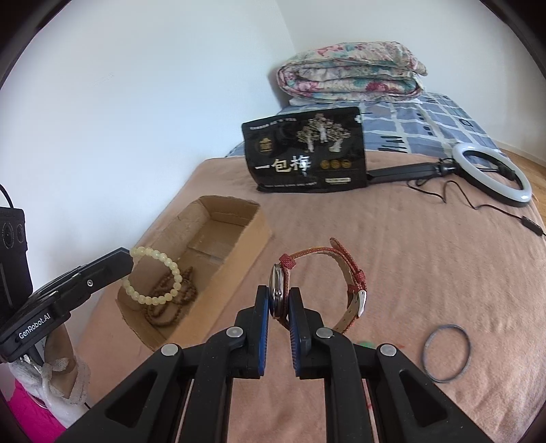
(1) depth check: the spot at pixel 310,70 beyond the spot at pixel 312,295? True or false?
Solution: True.
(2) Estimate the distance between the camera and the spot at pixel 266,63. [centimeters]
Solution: Estimated at 81.9 cm.
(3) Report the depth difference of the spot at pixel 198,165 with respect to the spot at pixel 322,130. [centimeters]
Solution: The spot at pixel 198,165 sits 30.5 cm further back.
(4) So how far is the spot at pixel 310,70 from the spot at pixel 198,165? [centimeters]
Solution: Around 72.1 cm, point to point.
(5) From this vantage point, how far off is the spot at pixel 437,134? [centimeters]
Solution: 46.6 cm, roughly.
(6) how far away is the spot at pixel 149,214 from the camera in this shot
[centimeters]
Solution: About 51.8 cm.
